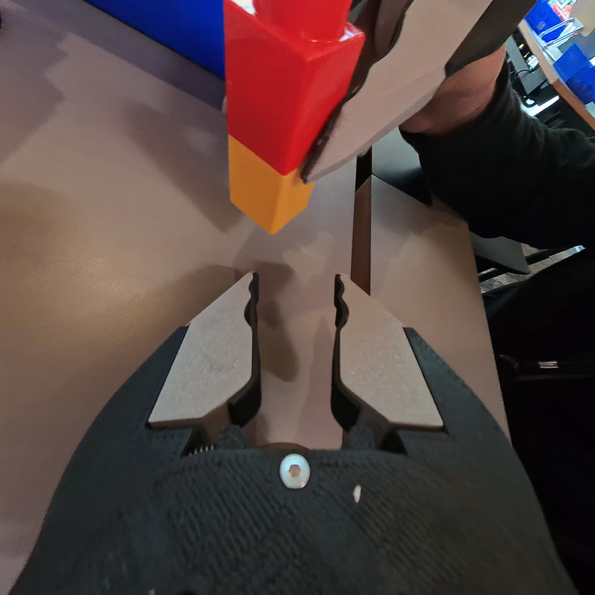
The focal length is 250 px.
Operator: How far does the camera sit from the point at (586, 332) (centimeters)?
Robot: Approx. 28.4cm.
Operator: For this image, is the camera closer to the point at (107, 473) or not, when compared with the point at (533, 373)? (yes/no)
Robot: Yes.
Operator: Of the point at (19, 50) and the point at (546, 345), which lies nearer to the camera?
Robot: The point at (19, 50).
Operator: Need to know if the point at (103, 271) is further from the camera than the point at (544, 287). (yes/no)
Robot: No.
